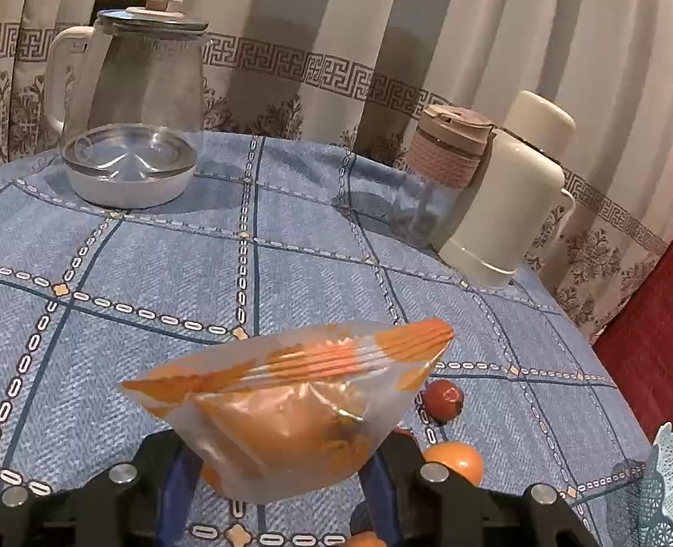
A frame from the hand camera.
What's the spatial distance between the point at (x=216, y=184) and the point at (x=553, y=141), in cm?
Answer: Around 40.5 cm.
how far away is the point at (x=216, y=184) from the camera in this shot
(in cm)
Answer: The point at (x=216, y=184) sits about 41.4 cm away.
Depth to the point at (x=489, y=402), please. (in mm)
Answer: The depth is 275 mm.
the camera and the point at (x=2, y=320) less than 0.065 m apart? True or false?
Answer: false
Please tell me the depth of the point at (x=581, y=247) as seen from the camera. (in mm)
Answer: About 763 mm.
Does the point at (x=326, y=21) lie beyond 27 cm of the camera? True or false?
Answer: true
